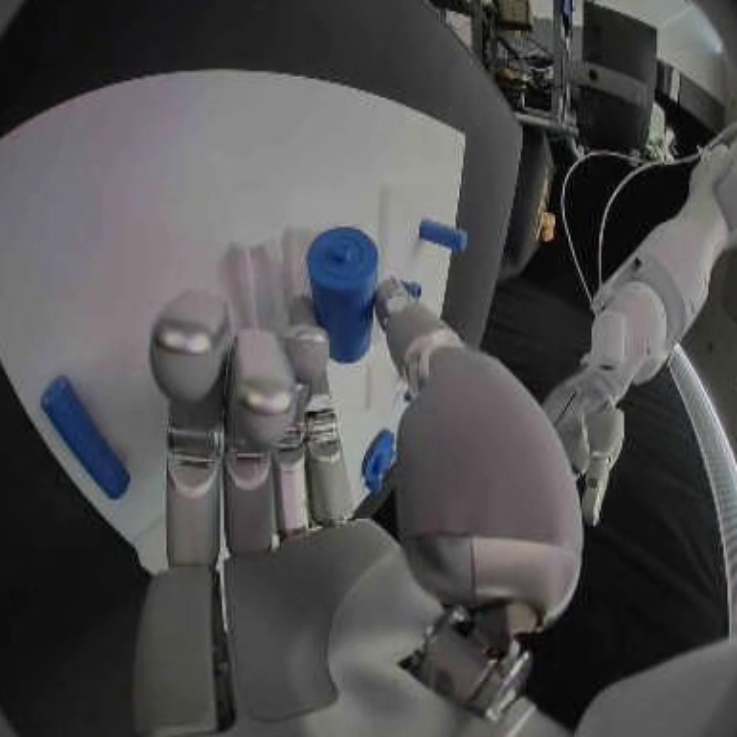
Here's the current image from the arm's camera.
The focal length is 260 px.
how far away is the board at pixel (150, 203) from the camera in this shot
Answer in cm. 6.8 cm
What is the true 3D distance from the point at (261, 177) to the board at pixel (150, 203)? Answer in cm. 5.1 cm
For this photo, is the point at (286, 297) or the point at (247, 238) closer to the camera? The point at (247, 238)
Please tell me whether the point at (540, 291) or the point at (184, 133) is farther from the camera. The point at (540, 291)
